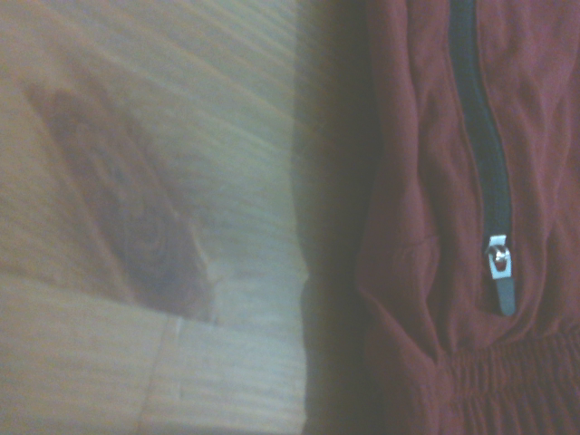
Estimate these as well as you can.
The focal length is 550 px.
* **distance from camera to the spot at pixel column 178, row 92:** 0.119 meters
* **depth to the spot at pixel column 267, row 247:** 0.130 meters
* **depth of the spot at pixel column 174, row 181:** 0.117 meters
